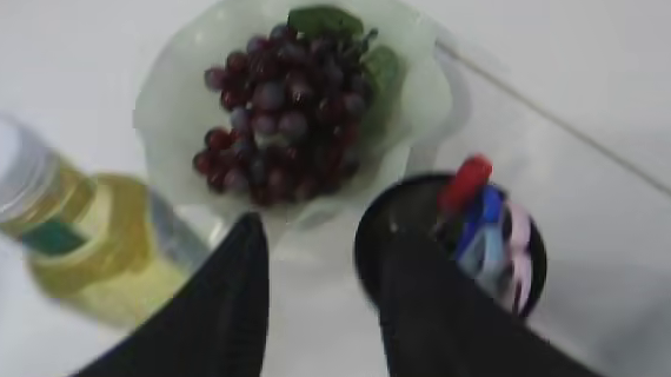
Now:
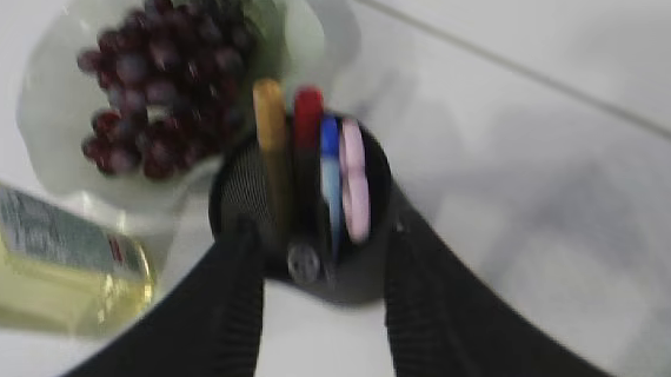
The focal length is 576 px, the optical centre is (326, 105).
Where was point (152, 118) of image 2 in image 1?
[262, 144]
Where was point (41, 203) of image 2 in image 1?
[170, 210]
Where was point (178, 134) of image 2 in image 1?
[294, 166]
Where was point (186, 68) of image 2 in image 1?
[317, 106]
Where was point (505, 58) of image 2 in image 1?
[619, 156]
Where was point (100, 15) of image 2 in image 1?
[219, 34]
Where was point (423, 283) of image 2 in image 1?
on the gripper
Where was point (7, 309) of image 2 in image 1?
[127, 309]
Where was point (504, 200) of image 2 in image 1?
[610, 298]
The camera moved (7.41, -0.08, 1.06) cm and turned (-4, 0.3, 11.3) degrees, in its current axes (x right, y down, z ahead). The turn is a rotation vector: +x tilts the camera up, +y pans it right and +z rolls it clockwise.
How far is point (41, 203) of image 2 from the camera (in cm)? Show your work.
In image 1: (170, 210)
Lens distortion: small
With the camera's turn undone = (170, 210) rotated by (4, -0.3, -11.3) degrees = (188, 198)
Disparity in x = 188 - 41 = 147 px
Pixels from centre = 188 - 326 = -138 px
Depth = (focal length × move right - pixels from centre × move ahead) / disparity = (576 × 7.41 - (-138) × 1.06) / 147 = (4268.16 - (-146.28)) / 147 = 4414.44 / 147 = 30.0 cm
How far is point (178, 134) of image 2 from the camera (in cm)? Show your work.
In image 1: (294, 166)
Lens distortion: small
With the camera's turn undone = (294, 166) rotated by (4, -0.3, -11.3) degrees = (300, 131)
Disparity in x = 300 - 178 = 122 px
Pixels from centre = 300 - 326 = -26 px
Depth = (focal length × move right - pixels from centre × move ahead) / disparity = (576 × 7.41 - (-26) × 1.06) / 122 = (4268.16 - (-27.56)) / 122 = 4295.72 / 122 = 35.2 cm
